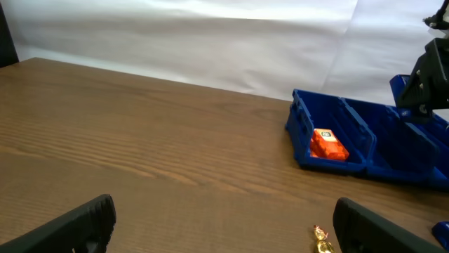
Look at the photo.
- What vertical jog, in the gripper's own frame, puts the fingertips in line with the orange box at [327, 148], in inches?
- Move 5 inches down.
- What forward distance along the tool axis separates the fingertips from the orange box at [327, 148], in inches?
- Still 10 inches.
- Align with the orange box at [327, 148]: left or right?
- Right, judging by the image.
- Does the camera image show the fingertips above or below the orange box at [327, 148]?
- In the camera image, the fingertips are below the orange box at [327, 148].
